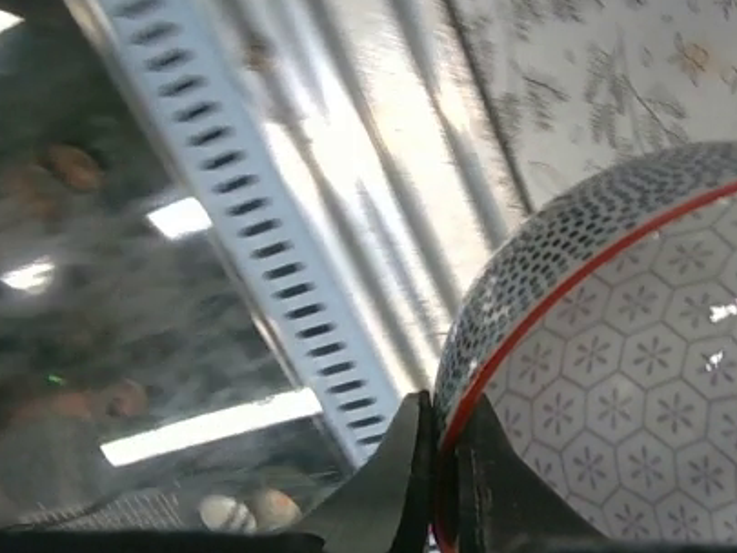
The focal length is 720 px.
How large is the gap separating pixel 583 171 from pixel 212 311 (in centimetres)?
18.9

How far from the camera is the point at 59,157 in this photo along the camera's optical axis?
339 millimetres

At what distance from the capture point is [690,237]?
148 mm

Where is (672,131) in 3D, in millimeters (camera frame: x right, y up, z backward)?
(115, 55, -259)

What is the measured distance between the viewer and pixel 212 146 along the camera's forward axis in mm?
314

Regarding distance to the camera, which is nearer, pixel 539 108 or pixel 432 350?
pixel 539 108

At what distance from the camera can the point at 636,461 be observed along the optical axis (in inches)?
6.58

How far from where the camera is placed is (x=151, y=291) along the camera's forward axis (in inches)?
14.19

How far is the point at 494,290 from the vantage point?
0.393 feet

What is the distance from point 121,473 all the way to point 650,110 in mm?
350

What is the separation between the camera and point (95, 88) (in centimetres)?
31.7

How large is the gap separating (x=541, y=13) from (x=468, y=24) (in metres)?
0.027

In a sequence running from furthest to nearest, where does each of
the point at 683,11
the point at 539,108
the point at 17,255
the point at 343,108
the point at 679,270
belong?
the point at 17,255 > the point at 343,108 > the point at 539,108 > the point at 683,11 > the point at 679,270

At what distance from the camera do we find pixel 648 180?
11.3cm

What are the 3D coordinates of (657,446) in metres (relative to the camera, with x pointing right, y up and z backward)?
(0.071, -0.042, -0.167)

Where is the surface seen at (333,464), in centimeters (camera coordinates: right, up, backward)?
(-0.4, -2.4, -9.1)

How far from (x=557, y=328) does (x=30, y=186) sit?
0.285 m

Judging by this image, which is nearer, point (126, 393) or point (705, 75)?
point (705, 75)

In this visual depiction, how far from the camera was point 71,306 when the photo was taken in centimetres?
37.9

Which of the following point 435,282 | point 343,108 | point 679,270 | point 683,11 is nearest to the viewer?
point 679,270

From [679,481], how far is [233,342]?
0.241 m

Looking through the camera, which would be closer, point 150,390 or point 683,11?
point 683,11

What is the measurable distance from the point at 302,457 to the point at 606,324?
258mm
